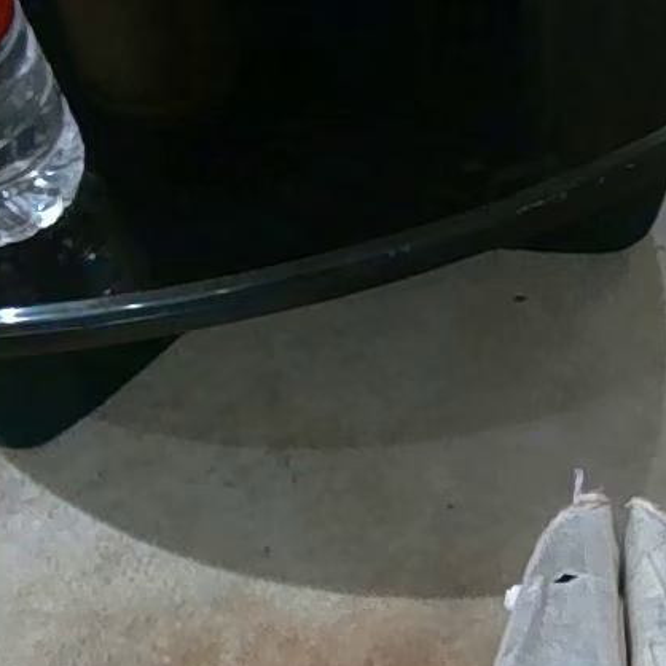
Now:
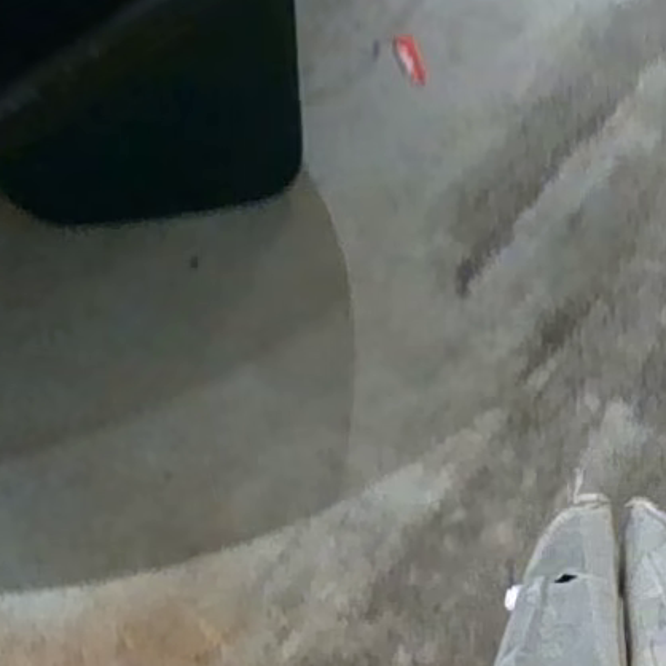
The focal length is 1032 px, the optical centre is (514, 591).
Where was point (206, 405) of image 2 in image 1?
[501, 446]
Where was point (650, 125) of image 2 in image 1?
out of view
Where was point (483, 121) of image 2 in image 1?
out of view
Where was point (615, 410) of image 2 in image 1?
out of view
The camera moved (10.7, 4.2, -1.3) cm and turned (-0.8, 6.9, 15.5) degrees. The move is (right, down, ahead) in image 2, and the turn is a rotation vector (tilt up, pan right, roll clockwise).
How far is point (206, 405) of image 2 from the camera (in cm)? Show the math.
In image 1: (501, 446)
Lens distortion: small
Without the rotation = (501, 446) rotated by (0.8, -6.9, -15.5) degrees = (336, 455)
Parallax in x = 336 - 206 = 130 px
Pixels from centre = 336 - 514 = -178 px
Depth = (focal length × move right - pixels from centre × move ahead) / parallax = (1032 × 10.7 - (-178) × (-1.3)) / 130 = (11042.4 - 231.4) / 130 = 10811 / 130 = 83.2 cm
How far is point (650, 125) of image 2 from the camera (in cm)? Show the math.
In image 1: out of view, so can't triangulate
Depth by eye ≈ 92.7 cm
